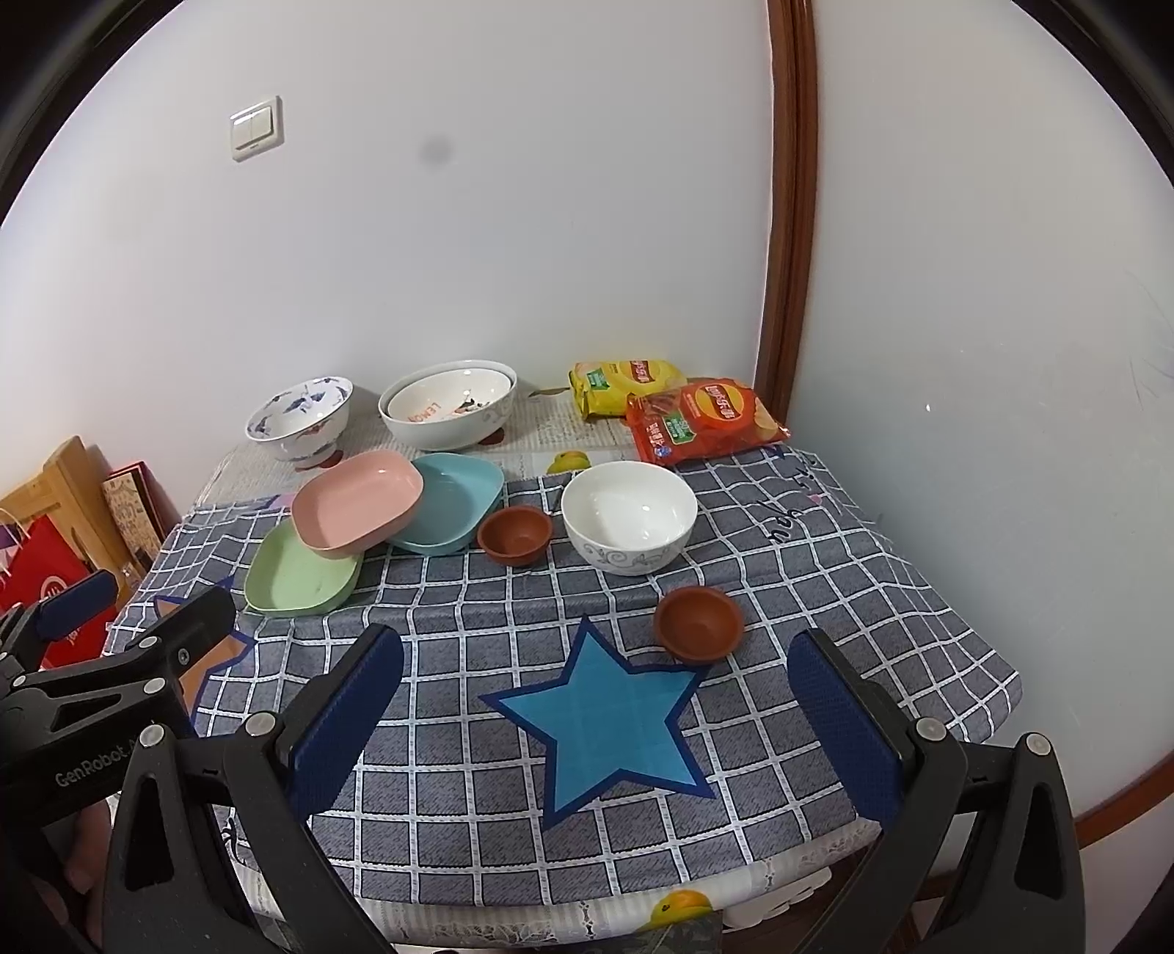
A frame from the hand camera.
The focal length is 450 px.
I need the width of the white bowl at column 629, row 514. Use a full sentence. Measured across, the white bowl at column 629, row 514 comes to 120 millimetres.
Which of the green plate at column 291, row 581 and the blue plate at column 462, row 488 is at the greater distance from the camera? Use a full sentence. When the green plate at column 291, row 581 and the blue plate at column 462, row 488 are compared by camera distance, the farther is the blue plate.
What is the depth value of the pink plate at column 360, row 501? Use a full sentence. Measured from the camera, the pink plate at column 360, row 501 is 451 millimetres away.
